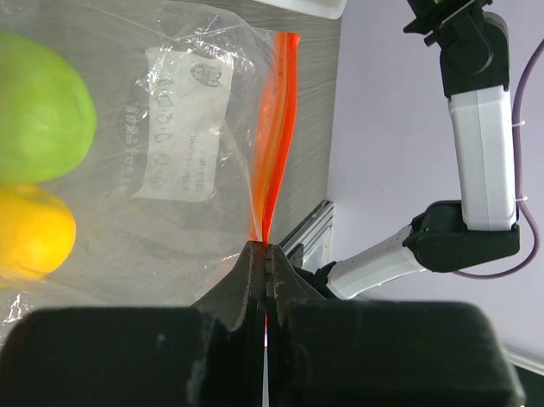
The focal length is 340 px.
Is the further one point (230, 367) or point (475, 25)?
point (475, 25)

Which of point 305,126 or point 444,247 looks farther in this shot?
point 305,126

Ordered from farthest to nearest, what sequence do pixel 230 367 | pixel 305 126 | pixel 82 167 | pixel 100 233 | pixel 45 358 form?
pixel 305 126 > pixel 100 233 > pixel 82 167 > pixel 230 367 > pixel 45 358

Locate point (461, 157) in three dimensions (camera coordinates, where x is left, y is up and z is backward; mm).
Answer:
(-218, 53, -387)

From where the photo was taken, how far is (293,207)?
28.44 inches

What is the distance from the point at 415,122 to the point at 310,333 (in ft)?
2.656

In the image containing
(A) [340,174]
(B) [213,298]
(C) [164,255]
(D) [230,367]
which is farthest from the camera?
(A) [340,174]

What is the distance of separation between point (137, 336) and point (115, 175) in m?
0.324

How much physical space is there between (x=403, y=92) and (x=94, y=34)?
64.4 centimetres

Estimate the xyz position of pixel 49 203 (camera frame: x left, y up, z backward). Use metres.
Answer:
(0.177, 0.000, -0.267)

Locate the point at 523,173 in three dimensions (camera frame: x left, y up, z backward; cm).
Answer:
(-51.5, 6.2, -68.5)

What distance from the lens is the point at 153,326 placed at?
0.033 metres

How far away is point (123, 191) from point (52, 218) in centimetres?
7.8

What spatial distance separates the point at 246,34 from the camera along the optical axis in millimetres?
429

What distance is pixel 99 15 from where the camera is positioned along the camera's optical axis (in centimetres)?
27.4

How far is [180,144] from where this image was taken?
0.381 metres

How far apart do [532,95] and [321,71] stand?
0.399m

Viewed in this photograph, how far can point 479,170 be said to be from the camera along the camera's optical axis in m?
0.384

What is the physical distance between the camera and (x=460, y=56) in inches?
12.78

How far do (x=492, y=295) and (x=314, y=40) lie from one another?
723 millimetres

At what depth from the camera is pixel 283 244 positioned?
72.5cm

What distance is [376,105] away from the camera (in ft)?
2.551

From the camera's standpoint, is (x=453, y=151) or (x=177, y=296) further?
(x=453, y=151)
